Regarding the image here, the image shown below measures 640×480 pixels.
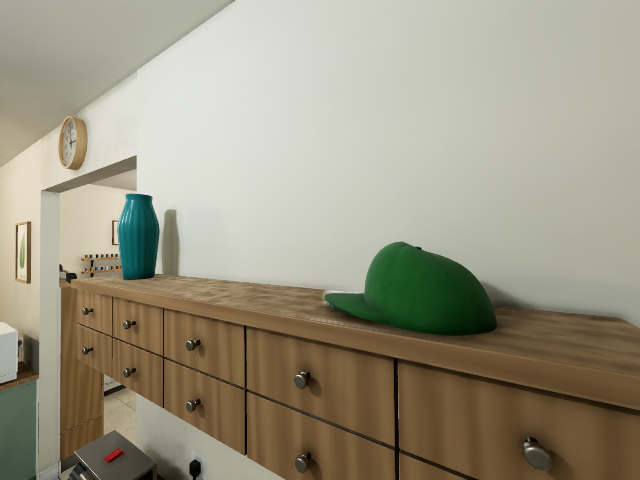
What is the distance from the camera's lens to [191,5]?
0.826 metres

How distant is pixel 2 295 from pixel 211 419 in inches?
133.16

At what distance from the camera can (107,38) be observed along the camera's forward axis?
95.5 centimetres

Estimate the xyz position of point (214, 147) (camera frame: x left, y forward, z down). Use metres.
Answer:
(0.358, 0.857, -0.314)

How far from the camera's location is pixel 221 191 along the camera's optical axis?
837 mm

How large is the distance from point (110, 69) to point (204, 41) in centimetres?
57.8

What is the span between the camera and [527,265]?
1.428 feet

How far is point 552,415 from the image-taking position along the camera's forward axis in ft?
0.828

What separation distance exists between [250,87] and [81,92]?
116.6 cm

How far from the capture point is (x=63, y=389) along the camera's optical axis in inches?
75.73

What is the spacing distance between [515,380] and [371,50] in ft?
2.191

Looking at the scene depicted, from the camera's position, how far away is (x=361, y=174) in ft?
1.934

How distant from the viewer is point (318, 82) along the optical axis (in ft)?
2.136

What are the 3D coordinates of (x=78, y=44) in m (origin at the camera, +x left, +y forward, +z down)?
(0.941, 0.982, -0.761)

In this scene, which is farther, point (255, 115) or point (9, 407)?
point (9, 407)

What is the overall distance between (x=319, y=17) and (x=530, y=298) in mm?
797

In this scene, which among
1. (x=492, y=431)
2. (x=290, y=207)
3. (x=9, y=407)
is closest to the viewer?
(x=492, y=431)

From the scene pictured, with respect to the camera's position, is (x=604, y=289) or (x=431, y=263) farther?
(x=604, y=289)

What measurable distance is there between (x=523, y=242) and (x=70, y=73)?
1.815m

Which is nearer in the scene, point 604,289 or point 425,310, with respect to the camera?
point 425,310

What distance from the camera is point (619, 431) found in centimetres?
22.9

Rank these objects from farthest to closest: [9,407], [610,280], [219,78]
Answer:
[9,407]
[219,78]
[610,280]

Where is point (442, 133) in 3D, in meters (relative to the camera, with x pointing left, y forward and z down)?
(-0.245, 0.504, -0.213)
